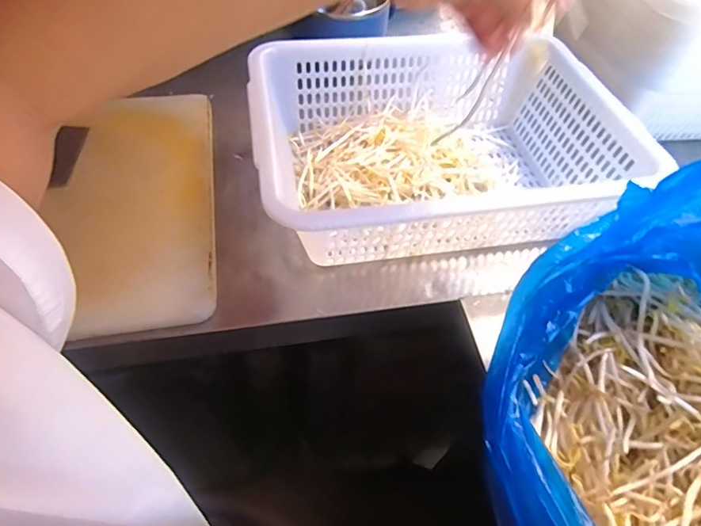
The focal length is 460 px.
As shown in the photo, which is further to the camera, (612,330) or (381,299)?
(381,299)

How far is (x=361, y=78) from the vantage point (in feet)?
1.86

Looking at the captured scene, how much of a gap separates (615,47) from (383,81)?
275 millimetres

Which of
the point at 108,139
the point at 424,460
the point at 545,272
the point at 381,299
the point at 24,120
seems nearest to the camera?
the point at 24,120

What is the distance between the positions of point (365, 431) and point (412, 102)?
475mm

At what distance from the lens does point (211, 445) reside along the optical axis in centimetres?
62.1

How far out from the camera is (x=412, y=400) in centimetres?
69.2

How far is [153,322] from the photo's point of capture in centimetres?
41.3

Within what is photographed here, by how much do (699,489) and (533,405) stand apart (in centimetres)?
9.9

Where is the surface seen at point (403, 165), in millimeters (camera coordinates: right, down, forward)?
(61, -112, 531)

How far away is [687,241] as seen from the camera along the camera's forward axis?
31.1 centimetres

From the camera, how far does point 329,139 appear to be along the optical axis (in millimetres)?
572

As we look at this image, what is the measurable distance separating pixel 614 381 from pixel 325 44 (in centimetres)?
45.8

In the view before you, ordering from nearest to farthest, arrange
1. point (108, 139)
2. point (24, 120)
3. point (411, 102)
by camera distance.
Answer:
1. point (24, 120)
2. point (108, 139)
3. point (411, 102)

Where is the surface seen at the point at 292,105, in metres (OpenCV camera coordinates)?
(-0.072, -0.196, 0.571)

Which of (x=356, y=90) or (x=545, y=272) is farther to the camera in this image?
(x=356, y=90)

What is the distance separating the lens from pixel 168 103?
594 millimetres

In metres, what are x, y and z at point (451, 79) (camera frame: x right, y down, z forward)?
(0.129, -0.234, 0.588)

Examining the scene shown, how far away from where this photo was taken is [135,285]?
428 millimetres

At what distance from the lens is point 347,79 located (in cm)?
56.4

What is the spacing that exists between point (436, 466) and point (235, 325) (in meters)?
0.42

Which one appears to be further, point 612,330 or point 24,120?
point 612,330

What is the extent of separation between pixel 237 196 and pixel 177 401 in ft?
0.83
